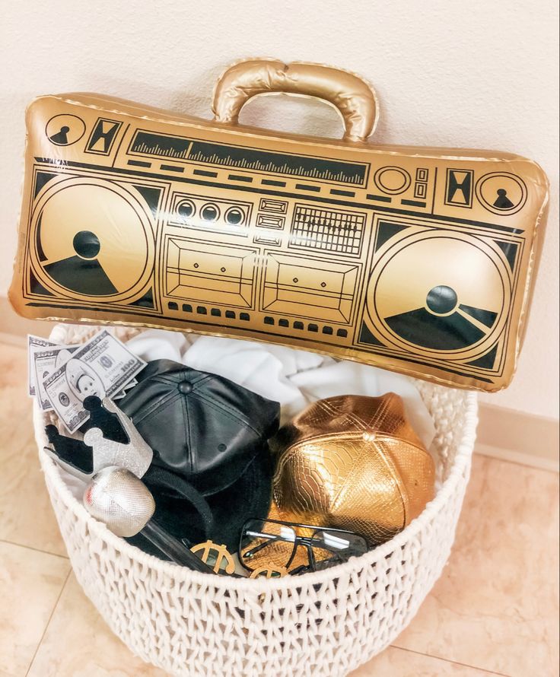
the gold snakeskin baseball cap at (353, 467) measured width (centimeters) = 17.5
the black leather baseball cap at (204, 448) physical width (centimeters) = 16.5
nearest pick (the silver microphone, the hundred dollar bill at (90, 376)) = silver microphone
the sunglasses longest dimension (centimeters) = 14.1
the gold snakeskin baseball cap at (353, 467) distance to camera (centimeters) = 105.3
